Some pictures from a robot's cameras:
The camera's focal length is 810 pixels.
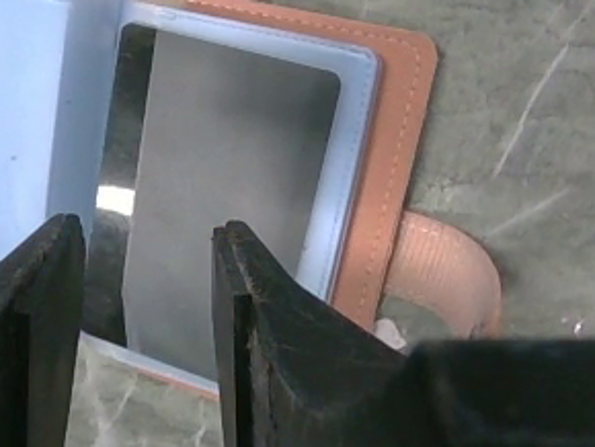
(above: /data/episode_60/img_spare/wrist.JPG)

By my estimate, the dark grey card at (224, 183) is 0.201 m from the camera.
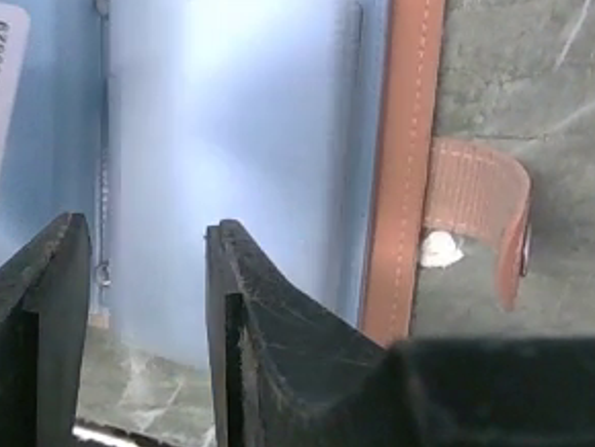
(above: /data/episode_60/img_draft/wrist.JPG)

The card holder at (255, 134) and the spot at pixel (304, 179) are 0.015 m apart.
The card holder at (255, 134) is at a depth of 0.185 m.
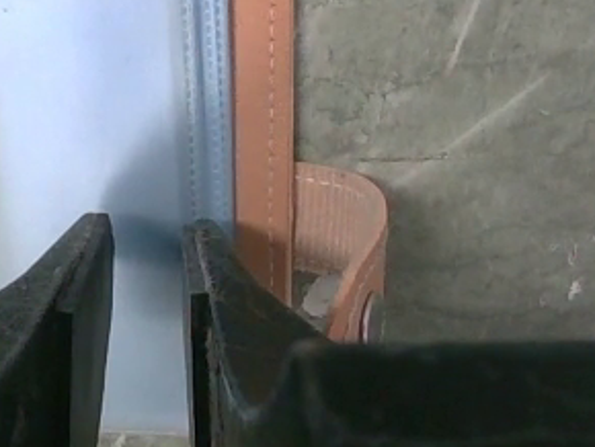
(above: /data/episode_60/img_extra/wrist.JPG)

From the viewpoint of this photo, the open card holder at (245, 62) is 0.139 m away.
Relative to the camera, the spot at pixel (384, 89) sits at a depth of 0.143 m.
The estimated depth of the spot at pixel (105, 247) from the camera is 0.135 m.
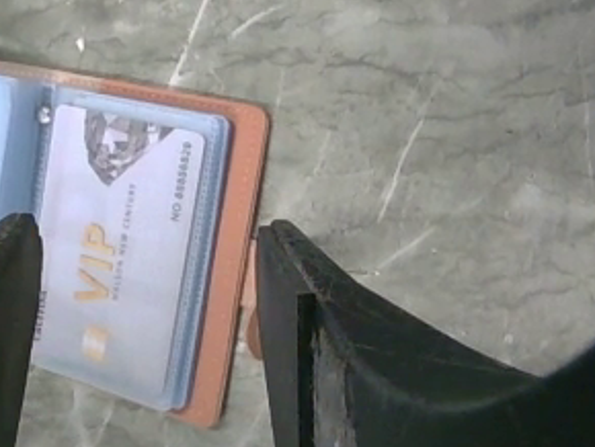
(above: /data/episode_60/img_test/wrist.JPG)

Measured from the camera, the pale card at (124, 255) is 0.254 m away.
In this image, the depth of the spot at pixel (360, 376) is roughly 0.077 m.
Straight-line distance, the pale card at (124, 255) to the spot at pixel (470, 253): 0.104 m.
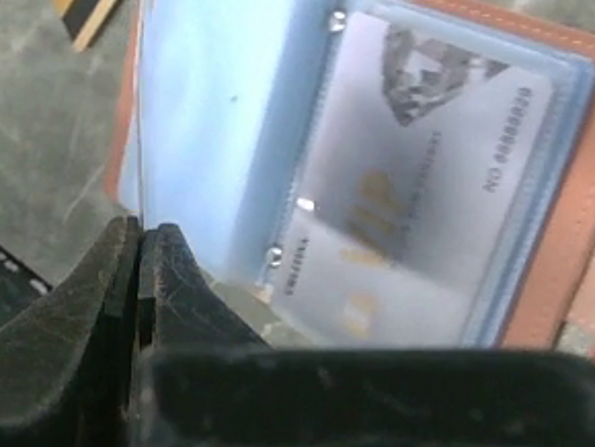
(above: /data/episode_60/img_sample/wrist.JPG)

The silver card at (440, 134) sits 0.195 m from the camera.
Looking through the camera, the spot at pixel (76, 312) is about 0.096 m away.
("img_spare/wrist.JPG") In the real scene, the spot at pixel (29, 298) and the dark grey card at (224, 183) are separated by 0.104 m, point to point.
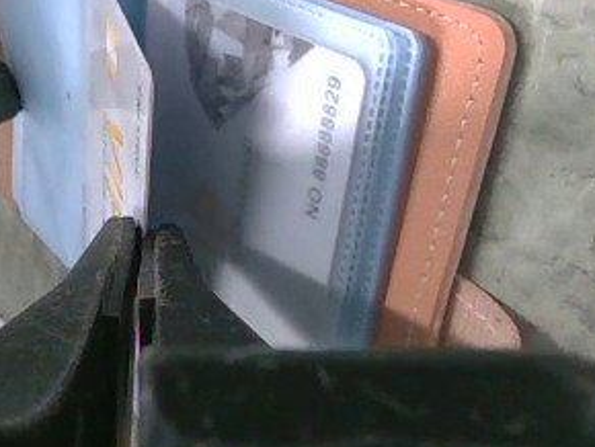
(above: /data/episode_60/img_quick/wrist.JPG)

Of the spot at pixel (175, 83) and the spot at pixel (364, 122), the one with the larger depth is the spot at pixel (175, 83).
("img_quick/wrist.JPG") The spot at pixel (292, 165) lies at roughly 0.134 m from the camera.
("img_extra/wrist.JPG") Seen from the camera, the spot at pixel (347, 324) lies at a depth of 0.150 m.
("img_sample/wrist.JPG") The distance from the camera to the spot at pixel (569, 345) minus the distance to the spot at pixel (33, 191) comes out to -0.132 m.
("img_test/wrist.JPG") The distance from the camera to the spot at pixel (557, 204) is 0.227 m.
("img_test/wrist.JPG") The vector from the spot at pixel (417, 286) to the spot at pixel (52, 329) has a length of 0.119 m.
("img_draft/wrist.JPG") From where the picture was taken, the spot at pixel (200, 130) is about 0.187 m away.
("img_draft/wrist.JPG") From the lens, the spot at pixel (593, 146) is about 0.182 m away.
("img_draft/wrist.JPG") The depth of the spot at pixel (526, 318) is 0.198 m.
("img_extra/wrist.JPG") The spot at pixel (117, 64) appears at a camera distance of 0.137 m.
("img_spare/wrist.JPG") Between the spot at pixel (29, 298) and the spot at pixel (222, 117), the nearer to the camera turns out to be the spot at pixel (29, 298).
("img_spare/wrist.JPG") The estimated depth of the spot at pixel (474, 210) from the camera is 0.191 m.
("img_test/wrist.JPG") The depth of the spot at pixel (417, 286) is 0.241 m.
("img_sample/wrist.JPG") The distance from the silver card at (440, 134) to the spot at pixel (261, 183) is 0.057 m.
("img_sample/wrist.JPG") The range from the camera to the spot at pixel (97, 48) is 0.286 m.
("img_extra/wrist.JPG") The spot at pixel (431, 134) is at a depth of 0.145 m.
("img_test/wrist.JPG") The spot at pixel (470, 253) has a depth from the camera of 0.236 m.
